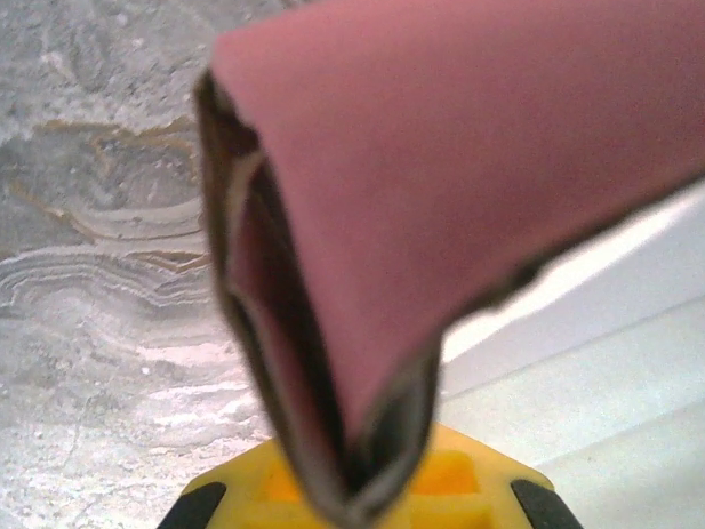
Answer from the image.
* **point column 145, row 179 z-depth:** 13.8 centimeters
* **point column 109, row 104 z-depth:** 13.2 centimeters
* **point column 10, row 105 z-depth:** 12.5 centimeters
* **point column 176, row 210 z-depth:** 14.3 centimeters
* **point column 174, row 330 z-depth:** 15.0 centimeters
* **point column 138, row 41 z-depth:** 13.1 centimeters
